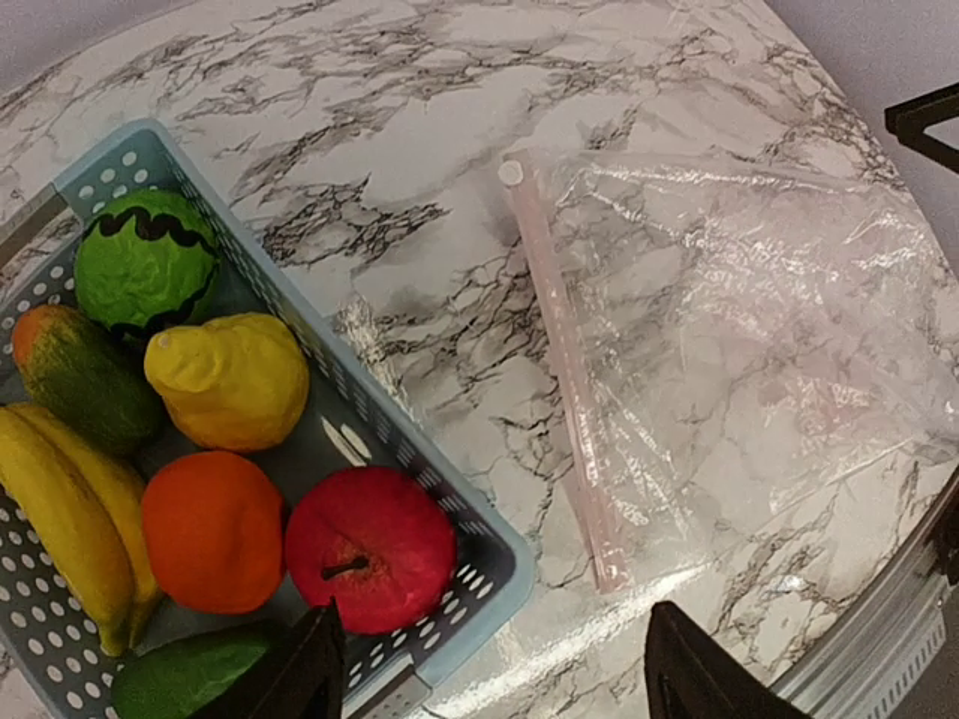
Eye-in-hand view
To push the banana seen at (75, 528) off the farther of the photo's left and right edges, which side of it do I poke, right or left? Left.
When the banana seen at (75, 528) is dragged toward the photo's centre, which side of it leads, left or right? Right.
